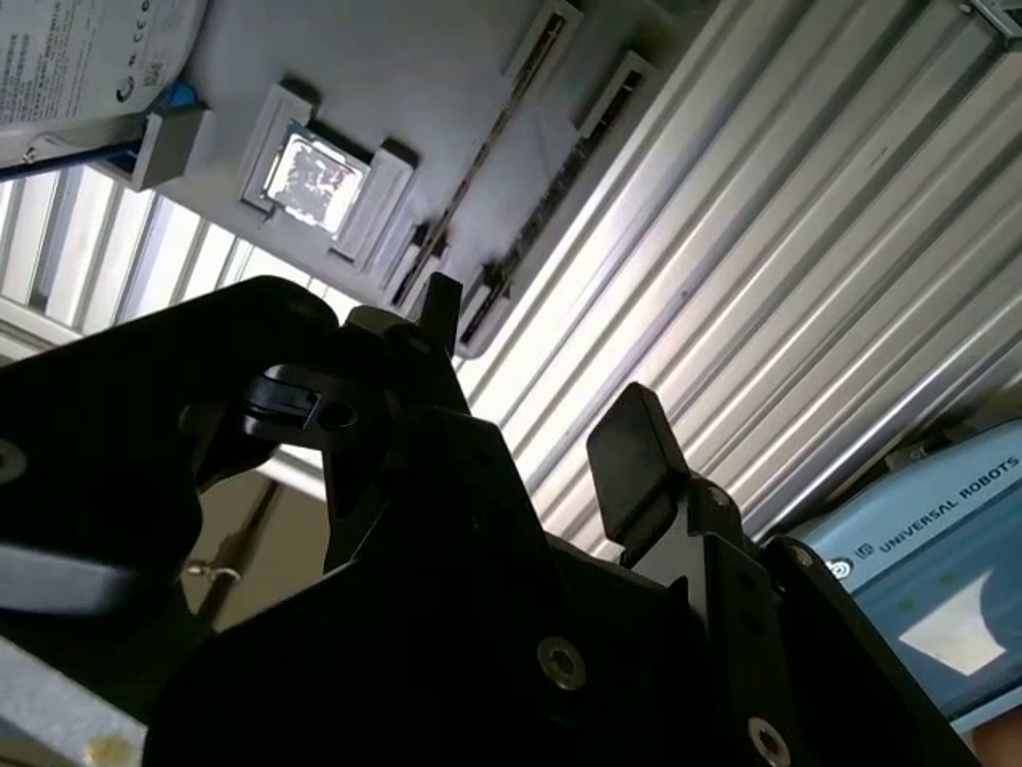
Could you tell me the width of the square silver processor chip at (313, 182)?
0.035 metres
